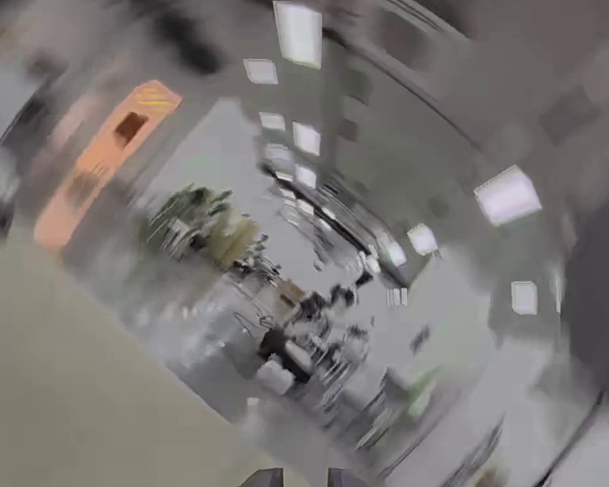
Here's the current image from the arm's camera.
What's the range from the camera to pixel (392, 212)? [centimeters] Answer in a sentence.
The camera is 715 cm from pixel (392, 212).
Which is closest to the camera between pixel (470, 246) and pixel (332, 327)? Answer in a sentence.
The closer one is pixel (332, 327).
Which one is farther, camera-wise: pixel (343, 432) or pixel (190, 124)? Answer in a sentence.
Pixel (190, 124) is farther.
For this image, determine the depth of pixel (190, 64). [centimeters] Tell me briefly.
Somewhere near 701 cm.
